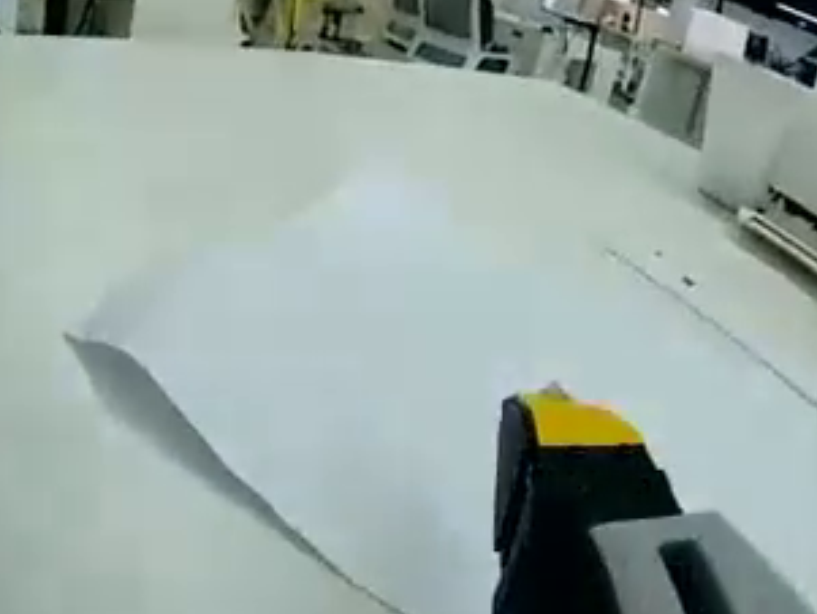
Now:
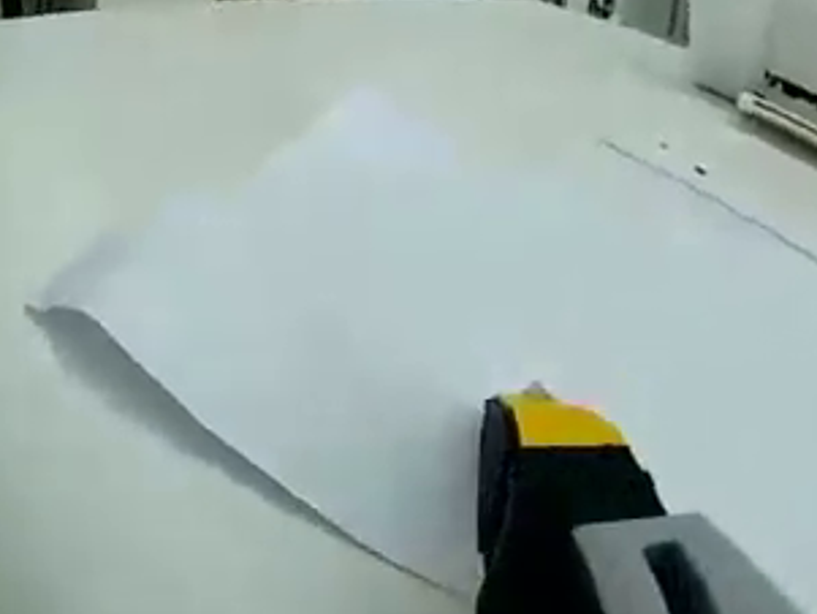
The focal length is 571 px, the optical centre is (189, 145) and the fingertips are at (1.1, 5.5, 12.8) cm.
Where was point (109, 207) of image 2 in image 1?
[141, 244]
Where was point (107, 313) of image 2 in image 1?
[147, 355]
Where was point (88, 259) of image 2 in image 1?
[123, 294]
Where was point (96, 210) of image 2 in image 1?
[128, 246]
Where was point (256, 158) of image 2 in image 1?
[282, 215]
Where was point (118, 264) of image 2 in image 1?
[152, 303]
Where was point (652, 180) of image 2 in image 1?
[642, 287]
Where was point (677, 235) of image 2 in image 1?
[658, 342]
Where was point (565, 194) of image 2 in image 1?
[562, 290]
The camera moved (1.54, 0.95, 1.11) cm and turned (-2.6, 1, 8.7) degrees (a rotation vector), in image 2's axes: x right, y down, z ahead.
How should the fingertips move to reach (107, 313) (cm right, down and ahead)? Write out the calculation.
Same point in image 1: (147, 355)
Lens distortion: small
With the camera's turn undone = (147, 355) rotated by (2.6, -1, -8.7) degrees = (168, 331)
Parallax in x = 168 - 107 = 61 px
Pixels from centre = 168 - 189 = -21 px
Depth = (focal length · move right - pixels from centre · move ahead) / parallax = (571 · 1.54 - (-21) · 1.11) / 61 = (879.34 - (-23.31)) / 61 = 902.65 / 61 = 14.8 cm
Right of the camera ≈ -2.2 cm
Down from the camera ≈ 4.5 cm
From the fingertips = (right, down, depth) - fingertips = (-2.2, 4.5, 14.8) - (1.1, 5.5, 12.8) = (-3.3, -1.0, 2.0) cm
Between the fingers? no
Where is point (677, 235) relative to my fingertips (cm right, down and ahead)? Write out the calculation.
Same point in image 1: (658, 342)
Lens distortion: too large to triangulate
Estimated depth ≈ 17.6 cm
Right of the camera ≈ 21.0 cm
Down from the camera ≈ 3.9 cm
From the fingertips = (right, down, depth) - fingertips = (21.0, 3.9, 17.6) - (1.1, 5.5, 12.8) = (19.9, -1.6, 4.8) cm
Between the fingers? no
